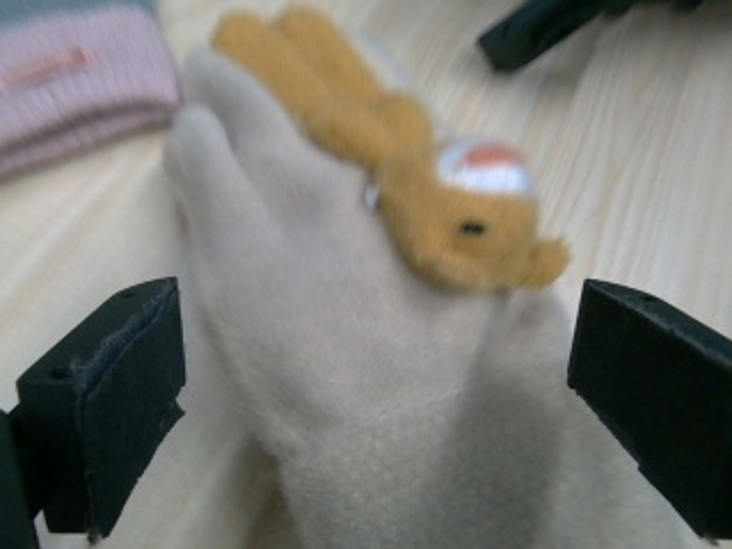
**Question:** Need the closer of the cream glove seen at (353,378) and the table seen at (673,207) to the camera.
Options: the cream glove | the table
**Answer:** the cream glove

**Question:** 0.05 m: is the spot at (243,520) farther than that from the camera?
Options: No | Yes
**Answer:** Yes

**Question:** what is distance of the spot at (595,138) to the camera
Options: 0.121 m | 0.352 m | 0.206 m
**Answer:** 0.206 m

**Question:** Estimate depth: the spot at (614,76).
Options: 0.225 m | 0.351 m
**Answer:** 0.225 m

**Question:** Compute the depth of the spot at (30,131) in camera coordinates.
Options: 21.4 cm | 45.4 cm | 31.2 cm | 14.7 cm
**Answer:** 14.7 cm

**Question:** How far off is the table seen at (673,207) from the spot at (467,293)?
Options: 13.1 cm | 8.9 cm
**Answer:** 13.1 cm

